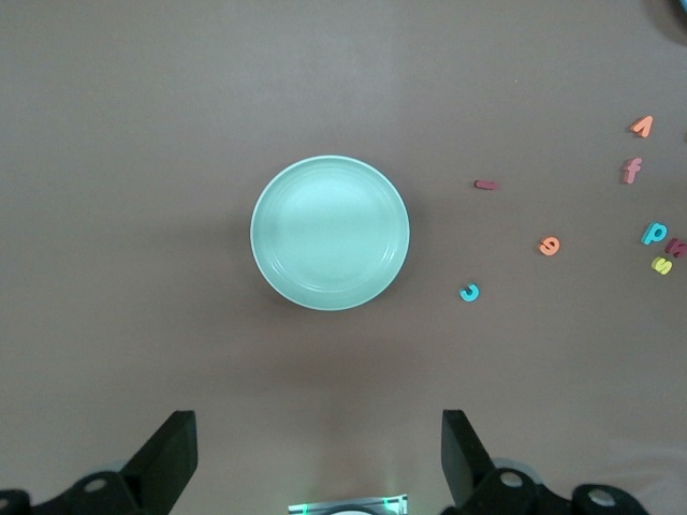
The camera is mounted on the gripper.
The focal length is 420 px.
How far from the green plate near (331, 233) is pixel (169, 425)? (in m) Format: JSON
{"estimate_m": 0.411}
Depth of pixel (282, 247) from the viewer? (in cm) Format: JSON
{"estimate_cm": 53.9}
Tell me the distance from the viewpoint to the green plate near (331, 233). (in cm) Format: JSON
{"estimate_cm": 54.2}
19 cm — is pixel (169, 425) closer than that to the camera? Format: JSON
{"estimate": true}
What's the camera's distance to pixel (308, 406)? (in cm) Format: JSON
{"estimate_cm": 61.6}
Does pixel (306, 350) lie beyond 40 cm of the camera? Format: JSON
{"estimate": true}
